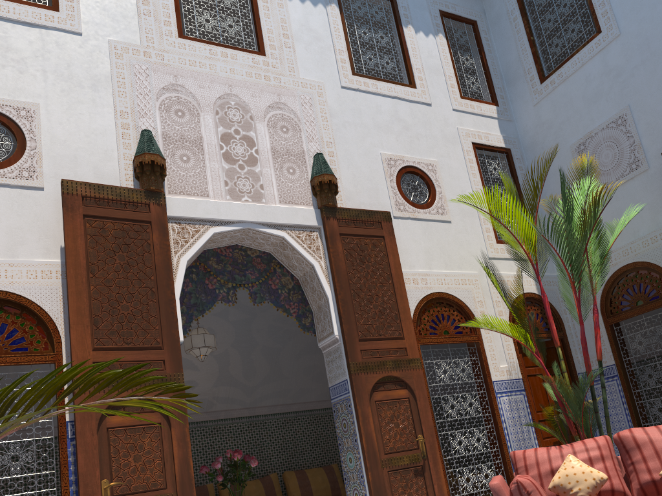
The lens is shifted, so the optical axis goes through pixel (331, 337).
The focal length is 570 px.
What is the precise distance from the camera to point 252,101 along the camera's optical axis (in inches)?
158

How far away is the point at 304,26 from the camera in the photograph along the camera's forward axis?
447 centimetres

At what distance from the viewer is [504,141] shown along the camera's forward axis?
17.1 ft

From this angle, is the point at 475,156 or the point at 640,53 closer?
the point at 640,53

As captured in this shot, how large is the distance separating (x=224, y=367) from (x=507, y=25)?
433cm

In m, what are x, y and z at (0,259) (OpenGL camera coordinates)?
(-1.74, 0.41, -2.99)

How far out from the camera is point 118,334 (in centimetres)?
307

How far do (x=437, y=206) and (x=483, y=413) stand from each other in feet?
5.54

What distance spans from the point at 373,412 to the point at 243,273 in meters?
1.30

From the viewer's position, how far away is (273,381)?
19.7 ft

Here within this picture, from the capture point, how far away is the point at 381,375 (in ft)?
12.4

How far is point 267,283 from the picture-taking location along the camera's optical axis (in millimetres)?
3996

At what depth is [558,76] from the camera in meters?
4.91

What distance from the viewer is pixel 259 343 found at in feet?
19.9

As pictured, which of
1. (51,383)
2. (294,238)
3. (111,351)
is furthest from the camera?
(294,238)

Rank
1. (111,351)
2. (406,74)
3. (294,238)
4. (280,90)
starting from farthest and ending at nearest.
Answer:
(406,74), (280,90), (294,238), (111,351)

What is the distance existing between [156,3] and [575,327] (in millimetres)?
4080

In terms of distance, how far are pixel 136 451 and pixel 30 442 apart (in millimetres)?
2463

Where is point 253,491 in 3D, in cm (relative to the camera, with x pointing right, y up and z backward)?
(-73, -145, -534)

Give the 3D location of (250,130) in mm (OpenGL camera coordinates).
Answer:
(-561, 1441, -3946)

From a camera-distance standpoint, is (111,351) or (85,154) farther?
(85,154)

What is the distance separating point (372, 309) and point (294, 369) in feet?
7.91
